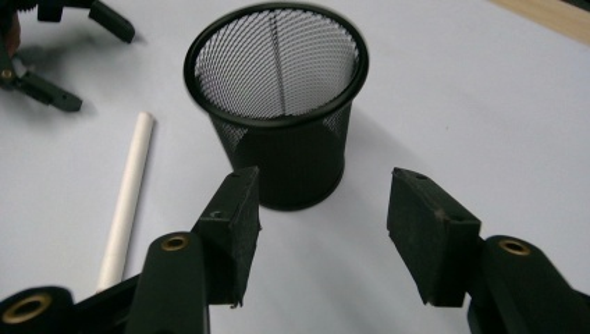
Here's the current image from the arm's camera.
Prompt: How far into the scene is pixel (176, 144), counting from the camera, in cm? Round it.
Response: ~25 cm

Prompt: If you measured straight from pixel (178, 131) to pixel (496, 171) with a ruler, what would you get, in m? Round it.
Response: ~0.25 m

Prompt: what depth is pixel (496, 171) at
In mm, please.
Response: ~219 mm

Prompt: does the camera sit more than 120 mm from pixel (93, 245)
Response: yes

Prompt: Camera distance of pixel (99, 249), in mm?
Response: ~204 mm

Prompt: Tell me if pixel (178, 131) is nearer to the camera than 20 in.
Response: yes

